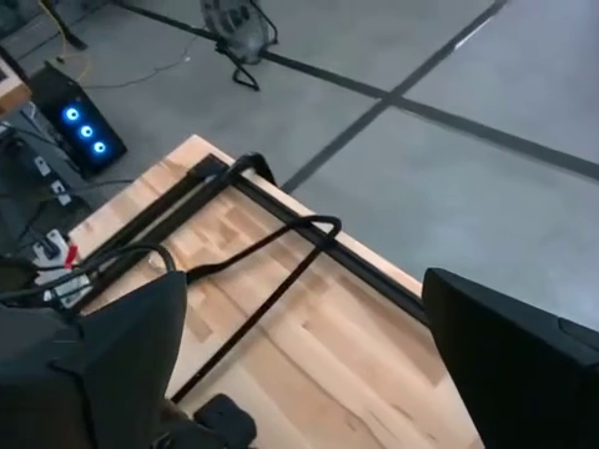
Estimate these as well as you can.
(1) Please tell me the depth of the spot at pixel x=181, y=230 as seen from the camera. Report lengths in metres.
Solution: 0.675 metres.
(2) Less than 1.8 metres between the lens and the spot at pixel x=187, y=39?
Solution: No.
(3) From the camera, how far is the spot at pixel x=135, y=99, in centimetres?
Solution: 271.2 centimetres.
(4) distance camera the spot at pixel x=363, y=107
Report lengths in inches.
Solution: 81.4 inches.
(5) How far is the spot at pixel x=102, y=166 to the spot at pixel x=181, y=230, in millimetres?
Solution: 1874 millimetres.
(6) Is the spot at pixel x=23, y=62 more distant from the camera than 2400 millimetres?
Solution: Yes.
